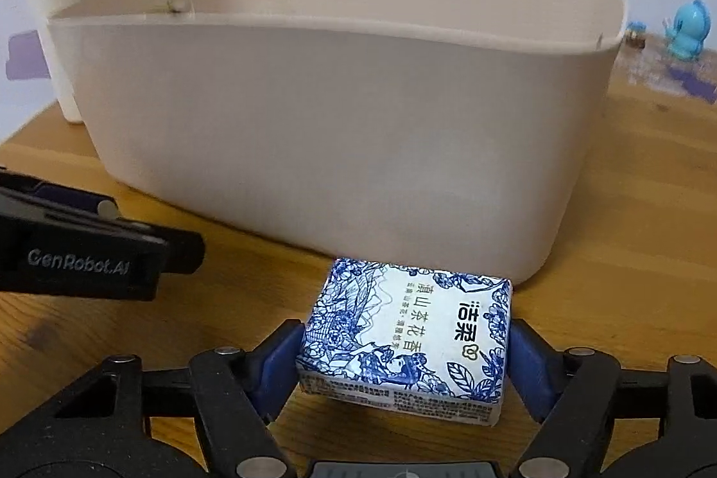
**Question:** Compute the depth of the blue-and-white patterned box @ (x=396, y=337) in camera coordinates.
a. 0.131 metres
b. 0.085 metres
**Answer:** a.

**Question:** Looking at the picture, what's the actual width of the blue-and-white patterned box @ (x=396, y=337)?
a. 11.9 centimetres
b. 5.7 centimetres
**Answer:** b.

